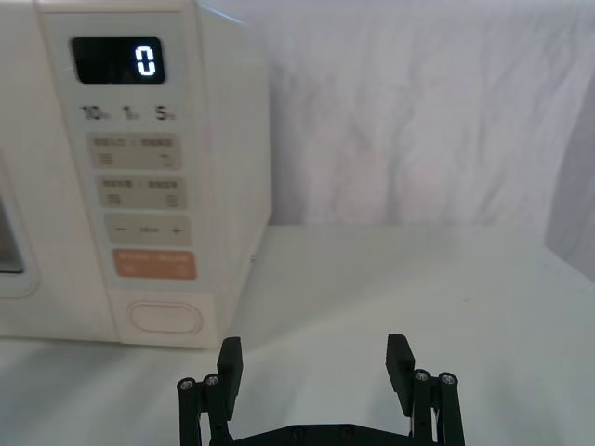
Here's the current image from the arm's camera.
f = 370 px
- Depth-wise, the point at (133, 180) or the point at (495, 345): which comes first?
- the point at (133, 180)
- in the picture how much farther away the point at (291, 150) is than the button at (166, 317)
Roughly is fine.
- 30 centimetres
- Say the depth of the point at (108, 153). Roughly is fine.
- 22 centimetres
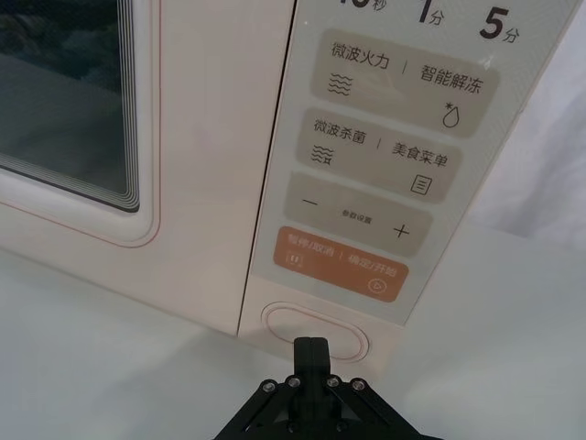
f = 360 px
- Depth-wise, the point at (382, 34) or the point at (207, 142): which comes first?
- the point at (382, 34)
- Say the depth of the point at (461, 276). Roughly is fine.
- 33 centimetres
